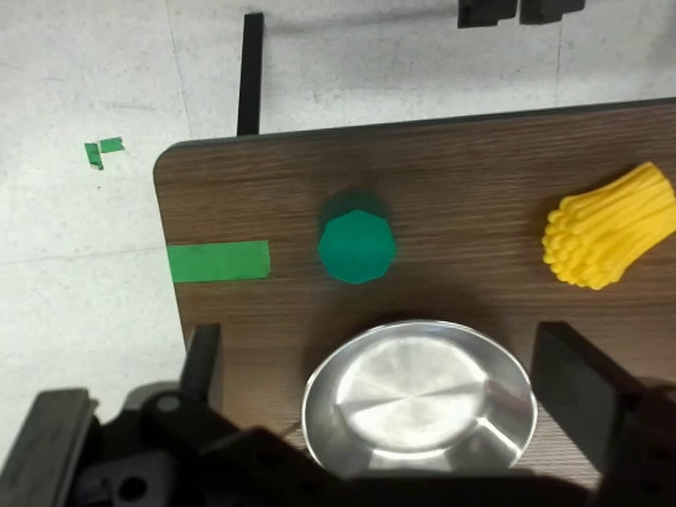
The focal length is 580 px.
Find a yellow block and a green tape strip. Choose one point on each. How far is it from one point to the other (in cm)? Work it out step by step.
Yellow block: at (614, 227), depth ≈ 28.2 cm
Green tape strip: at (219, 261), depth ≈ 34.4 cm
Gap in the image plane ≈ 20.0 cm
Depth gap = 34.4 − 28.2 = 6.2 cm
Distance = √(gap in the image plane² + depth gap²) = √(20.0² + 6.2²) = 20.9 cm
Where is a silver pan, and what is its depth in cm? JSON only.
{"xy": [418, 393], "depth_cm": 35.8}
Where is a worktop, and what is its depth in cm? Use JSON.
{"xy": [466, 205], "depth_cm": 31.5}
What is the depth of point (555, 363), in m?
0.149
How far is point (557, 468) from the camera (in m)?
0.379
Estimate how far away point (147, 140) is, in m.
1.022
